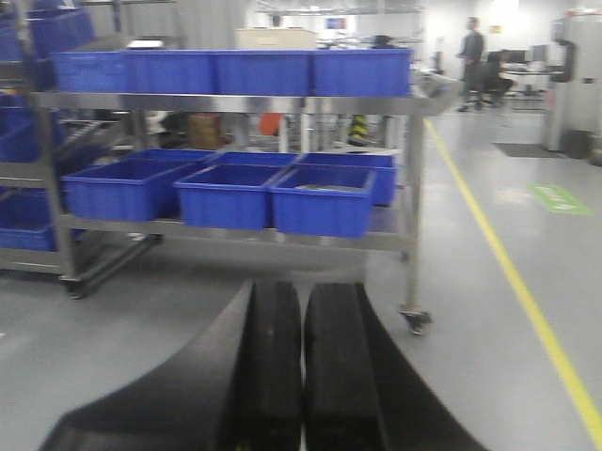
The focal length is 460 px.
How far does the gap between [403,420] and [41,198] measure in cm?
252.0

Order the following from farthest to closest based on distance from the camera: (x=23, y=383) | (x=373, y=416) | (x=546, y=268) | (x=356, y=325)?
1. (x=546, y=268)
2. (x=23, y=383)
3. (x=356, y=325)
4. (x=373, y=416)

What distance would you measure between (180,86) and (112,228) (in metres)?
0.63

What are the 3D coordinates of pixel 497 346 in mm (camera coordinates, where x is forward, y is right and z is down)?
(1668, 746, 510)

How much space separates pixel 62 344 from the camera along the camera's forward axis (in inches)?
69.76

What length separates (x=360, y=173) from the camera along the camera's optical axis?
1.99 meters

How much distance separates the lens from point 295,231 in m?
1.67

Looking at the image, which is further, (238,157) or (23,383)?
(238,157)

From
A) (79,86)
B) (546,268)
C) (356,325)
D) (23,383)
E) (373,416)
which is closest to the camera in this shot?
(373,416)

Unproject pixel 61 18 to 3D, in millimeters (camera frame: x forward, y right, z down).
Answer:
(2045, -994, -815)

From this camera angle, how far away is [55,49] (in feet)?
6.56

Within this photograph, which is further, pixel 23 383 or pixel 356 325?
pixel 23 383

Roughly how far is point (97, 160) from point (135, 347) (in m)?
1.03

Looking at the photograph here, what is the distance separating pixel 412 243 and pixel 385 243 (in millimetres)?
93

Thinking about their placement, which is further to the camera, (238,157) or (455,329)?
(238,157)

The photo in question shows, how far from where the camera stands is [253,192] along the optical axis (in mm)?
1667

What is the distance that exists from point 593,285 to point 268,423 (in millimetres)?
2447

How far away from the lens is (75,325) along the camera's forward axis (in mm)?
1895

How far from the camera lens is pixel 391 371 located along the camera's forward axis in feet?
0.26

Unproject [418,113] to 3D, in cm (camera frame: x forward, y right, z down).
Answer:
(150.7, 41.9, -29.6)

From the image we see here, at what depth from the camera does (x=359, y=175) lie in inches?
78.36

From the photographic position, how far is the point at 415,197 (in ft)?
5.26

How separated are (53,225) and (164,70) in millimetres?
980
